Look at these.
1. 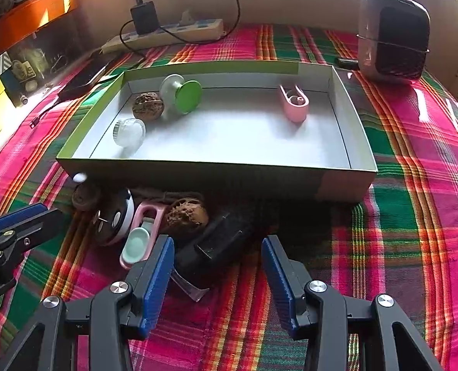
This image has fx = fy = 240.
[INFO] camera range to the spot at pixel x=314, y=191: 14.9cm.
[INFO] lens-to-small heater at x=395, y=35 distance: 19.7cm.
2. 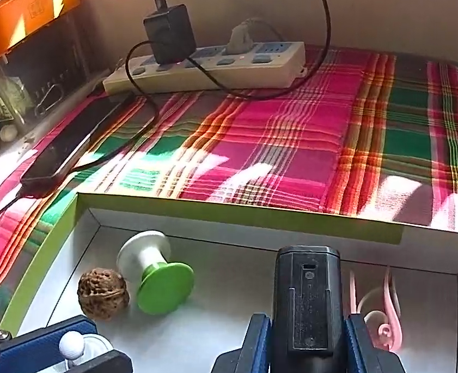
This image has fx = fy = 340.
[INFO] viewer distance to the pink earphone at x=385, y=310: 12.3cm.
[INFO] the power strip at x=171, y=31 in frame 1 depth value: 36.8cm.
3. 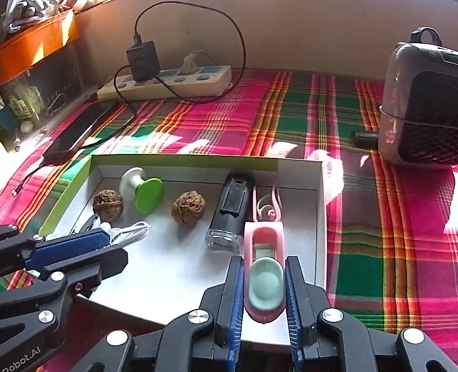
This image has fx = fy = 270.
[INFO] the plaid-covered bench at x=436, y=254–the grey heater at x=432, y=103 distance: 13.4cm.
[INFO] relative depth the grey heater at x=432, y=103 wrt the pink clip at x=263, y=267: 7.3cm.
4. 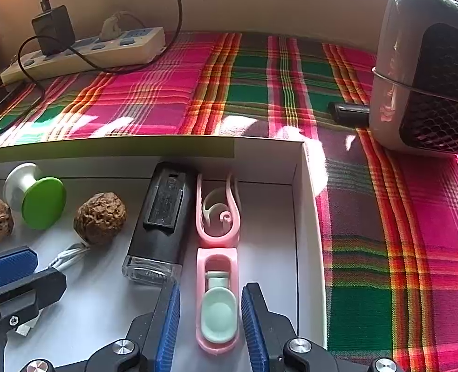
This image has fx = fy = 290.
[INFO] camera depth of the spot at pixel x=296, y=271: 13.6cm.
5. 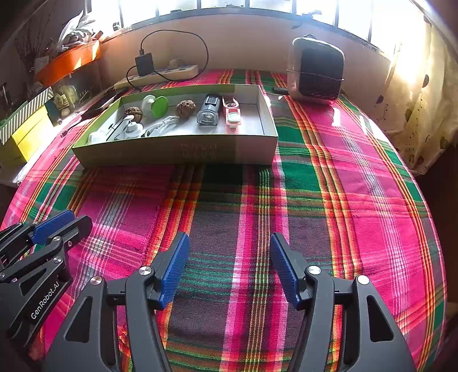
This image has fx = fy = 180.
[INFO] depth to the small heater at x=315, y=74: 23.3cm.
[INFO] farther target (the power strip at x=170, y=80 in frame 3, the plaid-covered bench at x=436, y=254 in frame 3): The power strip.
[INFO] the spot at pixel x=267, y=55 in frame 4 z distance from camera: 32.2cm.
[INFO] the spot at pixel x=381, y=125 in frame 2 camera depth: 24.8cm.
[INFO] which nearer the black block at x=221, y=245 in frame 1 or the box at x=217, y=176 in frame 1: The black block.
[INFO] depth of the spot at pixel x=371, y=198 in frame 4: 17.2cm.
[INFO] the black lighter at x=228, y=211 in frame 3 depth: 20.0cm.
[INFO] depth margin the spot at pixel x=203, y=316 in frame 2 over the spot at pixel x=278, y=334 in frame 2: 6.0cm.
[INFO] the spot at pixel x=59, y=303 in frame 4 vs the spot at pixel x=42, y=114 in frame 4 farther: The spot at pixel x=42, y=114 in frame 4.
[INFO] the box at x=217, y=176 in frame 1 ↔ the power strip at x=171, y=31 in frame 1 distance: 37.0cm.
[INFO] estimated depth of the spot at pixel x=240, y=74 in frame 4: 28.3cm.
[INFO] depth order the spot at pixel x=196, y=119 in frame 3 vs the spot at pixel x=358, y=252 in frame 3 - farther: The spot at pixel x=196, y=119 in frame 3.
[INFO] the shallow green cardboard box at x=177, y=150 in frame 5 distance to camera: 15.9cm.
